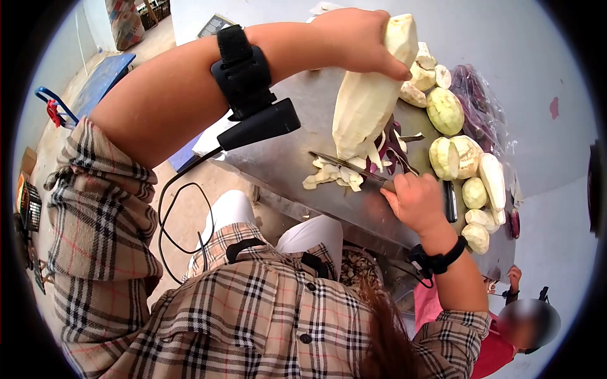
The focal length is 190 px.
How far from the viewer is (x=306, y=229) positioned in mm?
624

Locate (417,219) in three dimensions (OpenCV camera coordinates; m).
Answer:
(0.172, 0.048, 0.267)

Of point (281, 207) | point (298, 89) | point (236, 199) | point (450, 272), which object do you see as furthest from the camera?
point (281, 207)

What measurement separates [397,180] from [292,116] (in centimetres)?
20.7

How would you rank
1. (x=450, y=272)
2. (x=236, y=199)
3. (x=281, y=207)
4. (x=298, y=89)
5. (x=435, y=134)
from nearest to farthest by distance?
(x=450, y=272)
(x=298, y=89)
(x=435, y=134)
(x=236, y=199)
(x=281, y=207)

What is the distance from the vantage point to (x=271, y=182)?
27.3 cm

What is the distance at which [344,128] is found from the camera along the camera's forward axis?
242 mm

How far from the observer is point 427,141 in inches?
16.54

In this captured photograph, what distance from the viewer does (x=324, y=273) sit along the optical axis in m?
0.342

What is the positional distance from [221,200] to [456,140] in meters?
0.721

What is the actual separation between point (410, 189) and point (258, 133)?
23.4cm

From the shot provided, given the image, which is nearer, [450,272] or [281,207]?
[450,272]

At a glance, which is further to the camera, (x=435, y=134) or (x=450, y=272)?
(x=435, y=134)

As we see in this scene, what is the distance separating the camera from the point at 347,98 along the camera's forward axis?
0.694ft

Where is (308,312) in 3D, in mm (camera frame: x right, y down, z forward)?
(1, 140, 188)

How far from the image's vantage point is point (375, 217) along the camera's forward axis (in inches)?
12.28

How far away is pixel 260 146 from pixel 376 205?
0.703 feet

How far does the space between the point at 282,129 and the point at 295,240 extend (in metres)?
0.489

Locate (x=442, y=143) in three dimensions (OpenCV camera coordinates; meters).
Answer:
(0.303, -0.101, 0.348)

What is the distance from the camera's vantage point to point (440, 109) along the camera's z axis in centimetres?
39.1

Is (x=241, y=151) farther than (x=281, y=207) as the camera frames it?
No

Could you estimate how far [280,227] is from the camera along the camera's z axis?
1026 mm

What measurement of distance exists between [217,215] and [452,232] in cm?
58.6
